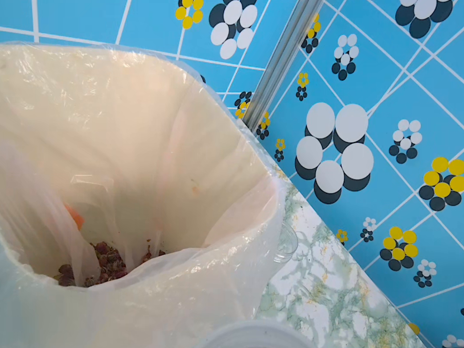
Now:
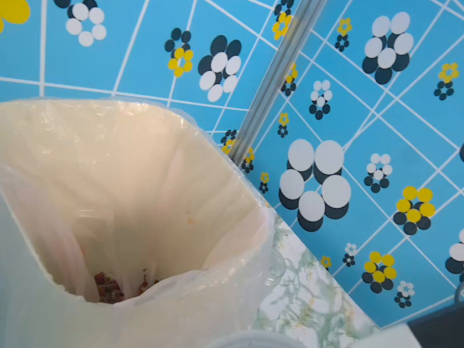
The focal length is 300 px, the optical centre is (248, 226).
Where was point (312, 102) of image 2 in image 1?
[336, 60]
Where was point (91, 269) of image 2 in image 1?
[90, 238]
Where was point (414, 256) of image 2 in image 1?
[439, 233]
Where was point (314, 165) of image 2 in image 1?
[334, 131]
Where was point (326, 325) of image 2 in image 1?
[339, 302]
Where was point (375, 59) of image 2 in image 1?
[411, 8]
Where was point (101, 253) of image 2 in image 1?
[102, 221]
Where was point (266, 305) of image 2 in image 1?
[276, 280]
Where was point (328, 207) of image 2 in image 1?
[348, 178]
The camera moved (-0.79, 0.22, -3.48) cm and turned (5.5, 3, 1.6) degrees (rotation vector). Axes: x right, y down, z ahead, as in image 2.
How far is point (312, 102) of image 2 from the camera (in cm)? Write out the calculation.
Same point in image 1: (336, 60)
Lens distortion: small, but non-square pixels can throw off triangulation
Depth ≈ 73.4 cm
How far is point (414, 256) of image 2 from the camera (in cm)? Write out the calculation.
Same point in image 1: (439, 233)
Lens distortion: small
With the camera's turn undone = (439, 233) rotated by (-5.5, -3, -1.6) degrees = (419, 256)
Parallax in x = 419 − 414 = 5 px, too small to triangulate
Depth ≈ 68.1 cm
